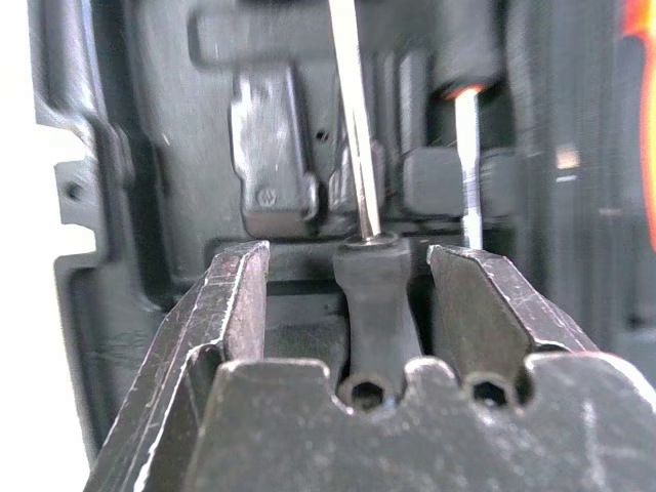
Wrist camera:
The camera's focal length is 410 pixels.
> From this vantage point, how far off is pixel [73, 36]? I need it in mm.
around 113 millimeters
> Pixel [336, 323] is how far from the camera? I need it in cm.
around 10.1 centimeters
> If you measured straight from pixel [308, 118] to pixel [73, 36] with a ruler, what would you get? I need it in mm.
around 70 millimeters
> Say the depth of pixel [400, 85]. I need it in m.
around 0.115 meters
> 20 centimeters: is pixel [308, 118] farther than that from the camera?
no
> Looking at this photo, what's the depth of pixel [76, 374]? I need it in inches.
around 4.7 inches
